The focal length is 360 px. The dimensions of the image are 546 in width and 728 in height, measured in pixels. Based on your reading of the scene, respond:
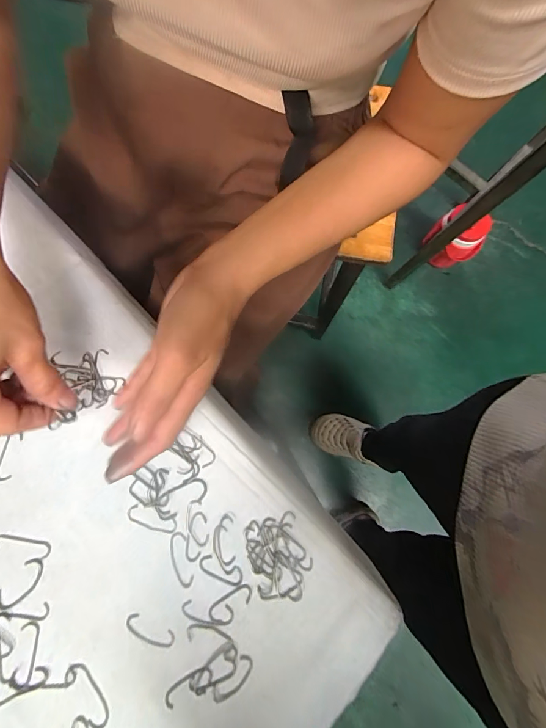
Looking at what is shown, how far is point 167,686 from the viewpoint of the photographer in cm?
28.9

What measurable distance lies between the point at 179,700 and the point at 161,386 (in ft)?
0.750

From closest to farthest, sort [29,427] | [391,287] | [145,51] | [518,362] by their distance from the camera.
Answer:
1. [29,427]
2. [145,51]
3. [518,362]
4. [391,287]

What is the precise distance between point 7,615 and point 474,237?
1.162 meters

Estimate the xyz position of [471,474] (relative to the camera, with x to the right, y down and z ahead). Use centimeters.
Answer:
(17.4, 9.0, 34.3)

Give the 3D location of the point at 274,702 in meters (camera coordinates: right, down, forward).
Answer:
(0.000, 0.223, 0.290)

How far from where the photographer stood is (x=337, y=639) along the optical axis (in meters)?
0.295

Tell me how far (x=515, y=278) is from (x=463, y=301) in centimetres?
17.2

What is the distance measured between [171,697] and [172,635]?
0.036 meters

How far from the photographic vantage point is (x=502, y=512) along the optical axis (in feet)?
0.925

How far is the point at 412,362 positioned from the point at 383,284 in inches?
10.50

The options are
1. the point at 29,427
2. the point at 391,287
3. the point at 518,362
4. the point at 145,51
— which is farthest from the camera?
the point at 391,287

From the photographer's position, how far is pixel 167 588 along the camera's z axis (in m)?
0.293

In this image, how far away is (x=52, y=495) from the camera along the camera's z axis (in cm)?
29.4

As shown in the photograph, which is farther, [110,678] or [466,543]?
[466,543]

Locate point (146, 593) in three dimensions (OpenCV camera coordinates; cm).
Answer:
(-9.2, 15.9, 29.3)

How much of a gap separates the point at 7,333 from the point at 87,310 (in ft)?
0.374

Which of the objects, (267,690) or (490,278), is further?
(490,278)

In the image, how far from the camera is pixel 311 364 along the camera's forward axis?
3.679ft

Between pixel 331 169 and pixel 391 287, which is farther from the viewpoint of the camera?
pixel 391 287

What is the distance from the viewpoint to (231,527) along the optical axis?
299 millimetres

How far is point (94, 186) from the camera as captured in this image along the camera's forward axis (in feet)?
1.267

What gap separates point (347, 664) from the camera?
293 mm
